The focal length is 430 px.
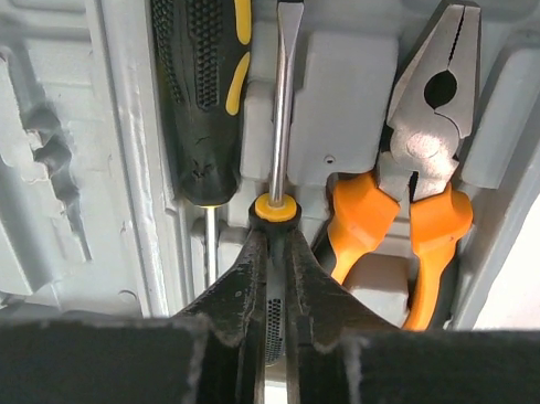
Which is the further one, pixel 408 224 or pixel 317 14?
pixel 408 224

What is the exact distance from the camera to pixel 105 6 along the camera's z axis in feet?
0.359

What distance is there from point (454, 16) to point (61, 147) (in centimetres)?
12.8

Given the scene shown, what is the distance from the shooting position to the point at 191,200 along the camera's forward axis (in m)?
0.138

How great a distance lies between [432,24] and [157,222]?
0.336 ft

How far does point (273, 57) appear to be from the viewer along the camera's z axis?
0.392 feet

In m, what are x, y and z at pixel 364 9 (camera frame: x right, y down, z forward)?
(0.025, -0.051, 0.112)

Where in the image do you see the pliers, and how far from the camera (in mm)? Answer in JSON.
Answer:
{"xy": [427, 145], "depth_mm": 118}

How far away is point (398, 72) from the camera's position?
11.5 centimetres

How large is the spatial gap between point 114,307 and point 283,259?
119 mm

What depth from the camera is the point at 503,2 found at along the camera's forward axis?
0.358 ft

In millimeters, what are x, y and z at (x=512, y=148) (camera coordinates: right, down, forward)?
(72, -16, 124)

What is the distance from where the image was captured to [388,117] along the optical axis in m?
0.116

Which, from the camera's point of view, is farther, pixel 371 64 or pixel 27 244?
pixel 27 244

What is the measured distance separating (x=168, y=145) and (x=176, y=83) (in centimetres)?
2.2

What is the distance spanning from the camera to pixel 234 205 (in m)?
0.150

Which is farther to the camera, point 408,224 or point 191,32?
point 408,224

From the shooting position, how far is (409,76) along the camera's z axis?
0.109 metres
